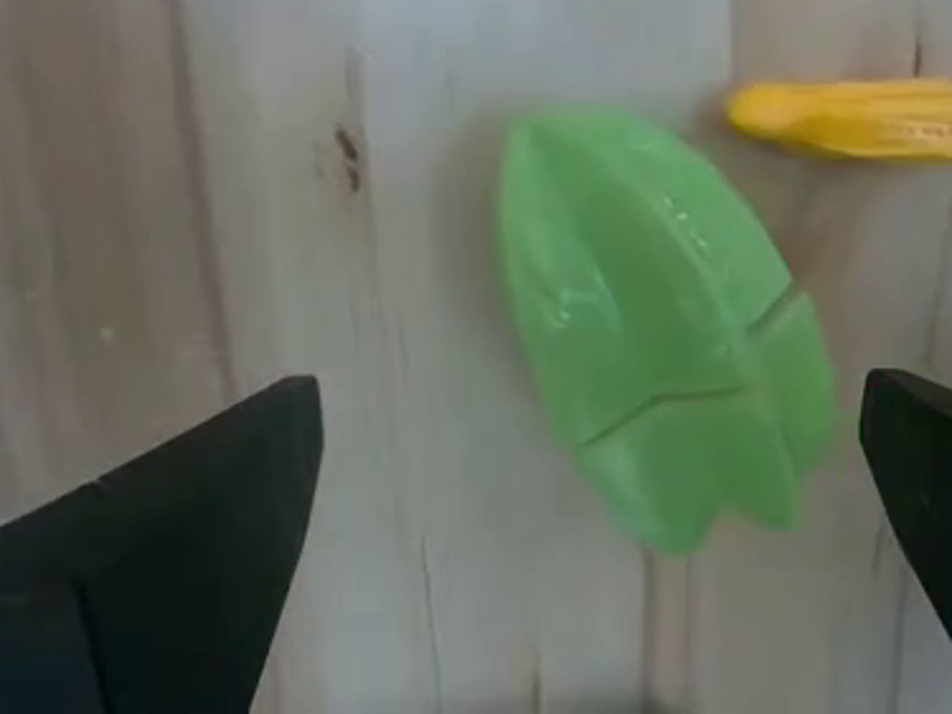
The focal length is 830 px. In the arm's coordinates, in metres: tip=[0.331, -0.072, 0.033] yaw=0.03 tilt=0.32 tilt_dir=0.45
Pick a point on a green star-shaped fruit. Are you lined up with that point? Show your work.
Green star-shaped fruit: pixel (666, 318)
Going straight down, the gripper lands at: (546, 354)
Error right in the image ≈ 0.018 m
Error up in the image ≈ 0.004 m
Image right, in the arm's axes = (cos(yaw), sin(yaw)) = (cos(0.03), sin(0.03)) = (1.000, 0.030)
Image up, in the arm's axes = (-sin(yaw), cos(yaw)) = (-0.030, 1.000)
Move = error right × image right + error up × image up = 0.018 × (1.000, 0.030) + 0.004 × (-0.030, 1.000) = (0.018, 0.005) m
Target = tip + move = (0.331, -0.072) + (0.018, 0.005) = (0.349, -0.067) m
Distance to move = √(0.018² + 0.005²) = 0.019 m
Lined up (within 0.02 m)? 0.019 < 0.02, so yes
